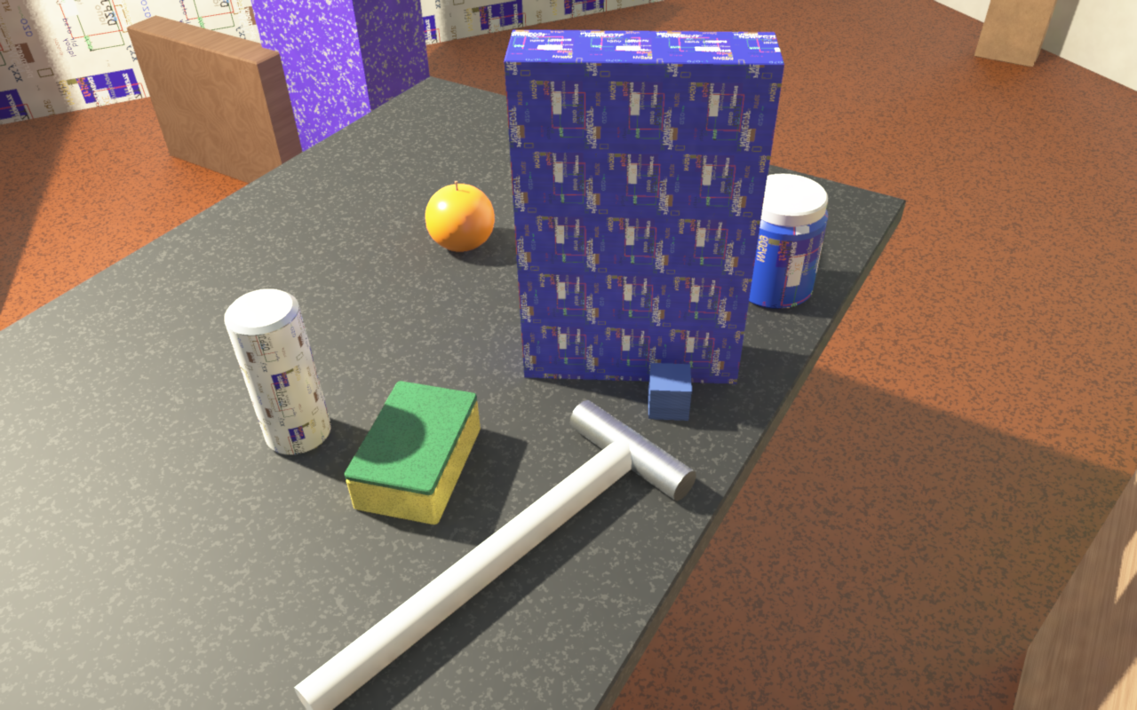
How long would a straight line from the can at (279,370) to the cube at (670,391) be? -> Approximately 0.305 metres.
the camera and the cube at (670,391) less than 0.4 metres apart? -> No.
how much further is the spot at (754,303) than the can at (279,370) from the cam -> Approximately 0.203 metres.
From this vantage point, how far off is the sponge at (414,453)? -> Approximately 0.668 metres.
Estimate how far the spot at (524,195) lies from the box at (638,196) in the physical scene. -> Approximately 0.085 metres.
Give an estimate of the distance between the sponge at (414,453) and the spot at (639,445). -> Approximately 0.172 metres.
